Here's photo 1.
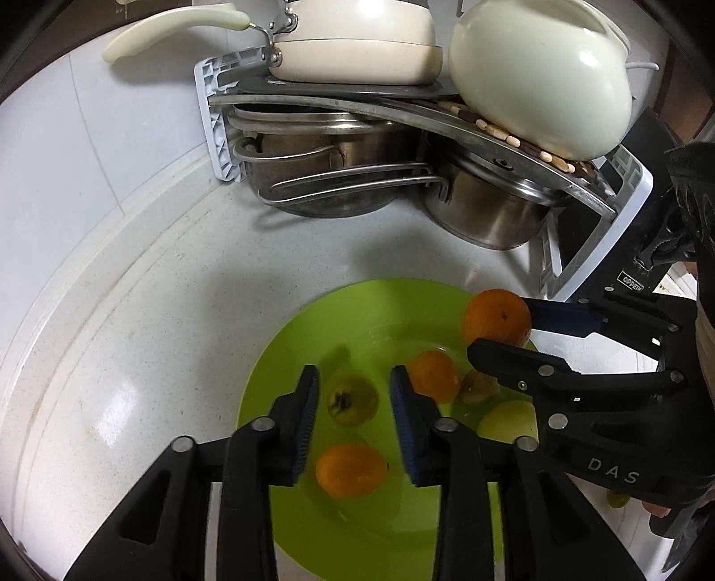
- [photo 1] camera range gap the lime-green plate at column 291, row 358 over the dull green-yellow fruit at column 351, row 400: 26 mm
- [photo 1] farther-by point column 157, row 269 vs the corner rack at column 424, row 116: 71 mm
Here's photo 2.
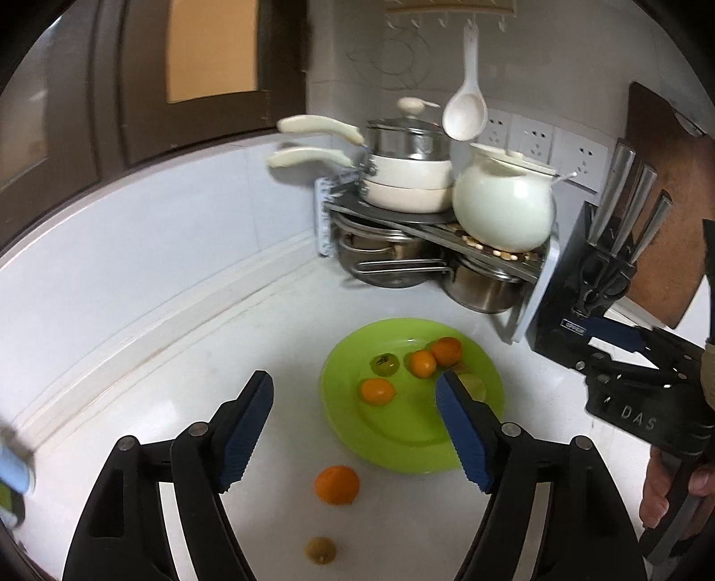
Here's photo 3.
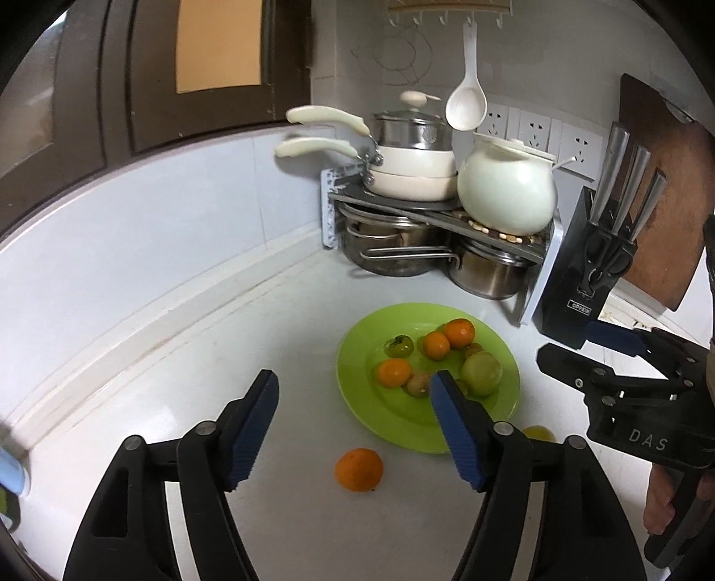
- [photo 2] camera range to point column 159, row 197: 274 mm
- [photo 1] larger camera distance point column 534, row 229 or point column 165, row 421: Point column 534, row 229
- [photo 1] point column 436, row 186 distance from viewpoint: 241 mm
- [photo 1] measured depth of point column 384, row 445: 152 mm
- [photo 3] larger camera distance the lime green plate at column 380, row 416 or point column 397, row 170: Point column 397, row 170
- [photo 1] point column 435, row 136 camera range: 227 mm
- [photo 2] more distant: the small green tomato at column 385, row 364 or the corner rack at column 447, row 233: The corner rack
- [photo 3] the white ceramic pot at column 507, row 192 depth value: 285 mm
